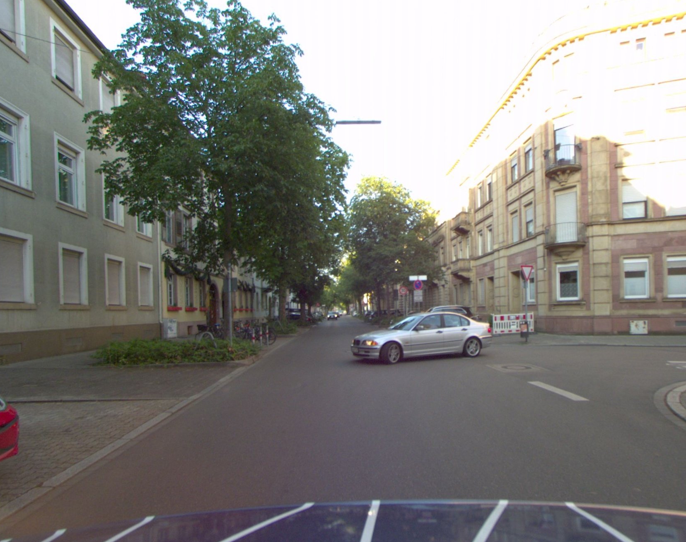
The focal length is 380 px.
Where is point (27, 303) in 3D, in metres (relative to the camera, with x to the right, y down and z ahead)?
(-9.41, 1.08, 12.29)

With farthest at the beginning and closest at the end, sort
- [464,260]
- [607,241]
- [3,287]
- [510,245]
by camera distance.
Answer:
[464,260] → [510,245] → [607,241] → [3,287]

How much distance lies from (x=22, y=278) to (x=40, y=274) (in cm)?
61

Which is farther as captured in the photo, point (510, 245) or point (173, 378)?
point (510, 245)

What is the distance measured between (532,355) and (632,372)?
338 cm

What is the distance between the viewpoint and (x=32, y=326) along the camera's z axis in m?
12.4

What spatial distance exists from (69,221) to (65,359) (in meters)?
4.77

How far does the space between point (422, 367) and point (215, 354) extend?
5833mm

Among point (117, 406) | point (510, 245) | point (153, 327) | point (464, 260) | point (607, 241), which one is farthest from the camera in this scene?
point (464, 260)

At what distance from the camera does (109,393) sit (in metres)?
8.21

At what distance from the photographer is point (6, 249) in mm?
12024

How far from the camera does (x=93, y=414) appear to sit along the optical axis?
6690 millimetres

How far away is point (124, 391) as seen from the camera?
27.3 feet

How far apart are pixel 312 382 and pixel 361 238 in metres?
29.1

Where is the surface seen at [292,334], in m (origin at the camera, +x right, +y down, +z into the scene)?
(-3.05, 4.13, 24.10)

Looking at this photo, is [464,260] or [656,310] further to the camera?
[464,260]

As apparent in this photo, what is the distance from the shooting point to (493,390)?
6890 mm

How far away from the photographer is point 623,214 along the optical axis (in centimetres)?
1619

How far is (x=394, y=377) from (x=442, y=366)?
2034mm

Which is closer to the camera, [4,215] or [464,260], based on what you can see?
[4,215]

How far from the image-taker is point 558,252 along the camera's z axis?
16970 millimetres

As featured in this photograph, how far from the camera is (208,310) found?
2736cm

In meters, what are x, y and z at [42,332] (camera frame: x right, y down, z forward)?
(-9.40, 2.02, 12.74)
